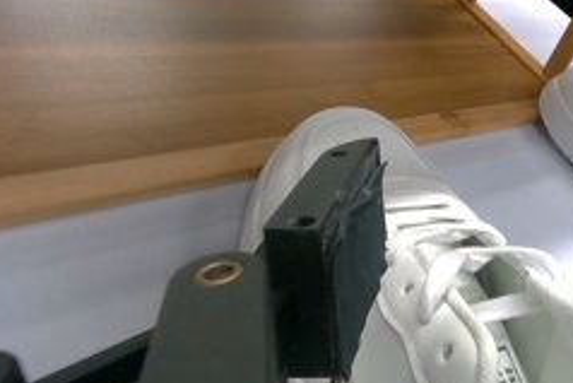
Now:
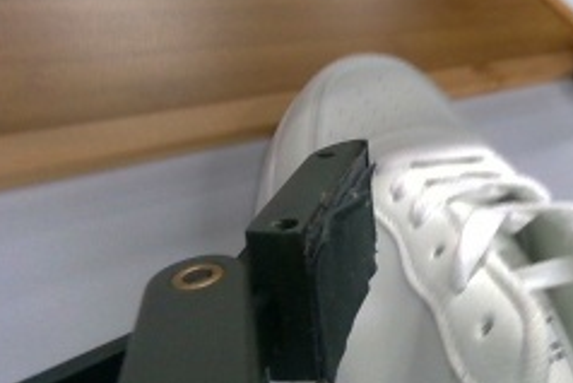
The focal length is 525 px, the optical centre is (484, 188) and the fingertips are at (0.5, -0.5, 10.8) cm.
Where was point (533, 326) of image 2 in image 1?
[486, 352]
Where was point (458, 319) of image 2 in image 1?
[424, 346]
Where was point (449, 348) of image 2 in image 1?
[416, 371]
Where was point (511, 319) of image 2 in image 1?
[468, 346]
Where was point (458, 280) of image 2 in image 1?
[425, 313]
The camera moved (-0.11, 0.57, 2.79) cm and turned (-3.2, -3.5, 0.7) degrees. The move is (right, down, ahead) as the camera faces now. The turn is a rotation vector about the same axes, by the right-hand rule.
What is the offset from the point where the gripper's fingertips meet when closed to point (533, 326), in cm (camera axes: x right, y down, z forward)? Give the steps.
Match in image 1: (486, 352)
Lens distortion: small
Without the rotation = (486, 352) rotated by (3.2, 3.5, -0.7) degrees = (520, 320)
Disparity in x = 520 - 533 = -13 px
Pixels from centre = 520 - 484 = 36 px
Depth = (focal length × move right - pixels from centre × move ahead) / disparity = (525 × (-0.11) - 36 × 2.79) / (-13) = (-57.75 - 100.44) / (-13) = -158.19 / (-13) = 12.2 cm
Right of the camera = (x - centre x) × depth / focal length = (533 - 484) × 12.2 / 525 = 1.1 cm
Down from the camera = (y - centre y) × depth / focal length = (326 - 188) × 12.2 / 525 = 3.2 cm
From the fingertips = (right, down, depth) - fingertips = (1.1, 3.2, 12.2) - (0.5, -0.5, 10.8) = (0.6, 3.7, 1.4) cm
Would closing now pinch that exact spot? no
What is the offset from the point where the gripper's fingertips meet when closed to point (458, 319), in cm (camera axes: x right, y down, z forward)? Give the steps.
Match in image 1: (424, 346)
Lens distortion: small
Without the rotation = (424, 346) rotated by (3.2, 3.5, -0.7) degrees = (459, 314)
Disparity in y = 314 - 319 = -5 px, too small to triangulate
Depth ≈ 12.3 cm
Right of the camera = (x - centre x) × depth / focal length = (458 - 484) × 12.3 / 525 = -0.6 cm
Down from the camera = (y - centre y) × depth / focal length = (319 - 188) × 12.3 / 525 = 3.1 cm
From the fingertips = (right, down, depth) - fingertips = (-0.6, 3.1, 12.3) - (0.5, -0.5, 10.8) = (-1.1, 3.6, 1.5) cm
Would closing now pinch that exact spot? no
